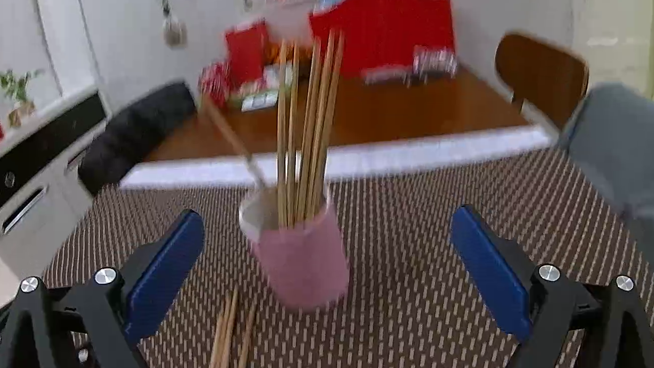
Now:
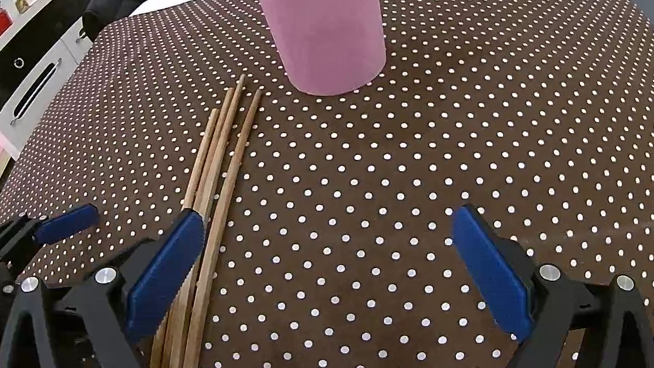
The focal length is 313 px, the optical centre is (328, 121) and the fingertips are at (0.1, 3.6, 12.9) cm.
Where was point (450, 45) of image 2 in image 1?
[406, 262]
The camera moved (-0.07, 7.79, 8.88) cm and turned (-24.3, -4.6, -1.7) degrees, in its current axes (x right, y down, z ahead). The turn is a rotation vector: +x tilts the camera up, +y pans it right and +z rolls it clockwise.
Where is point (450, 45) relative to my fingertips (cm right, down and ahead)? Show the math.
In image 1: (406, 262)
Lens distortion: too large to triangulate
Estimated depth ≈ 22.8 cm
Right of the camera ≈ 9.7 cm
Down from the camera ≈ -6.0 cm
From the fingertips = (right, down, depth) - fingertips = (9.7, -6.0, 22.8) - (0.1, 3.6, 12.9) = (9.6, -9.6, 9.9) cm
Would closing now pinch that exact spot? no
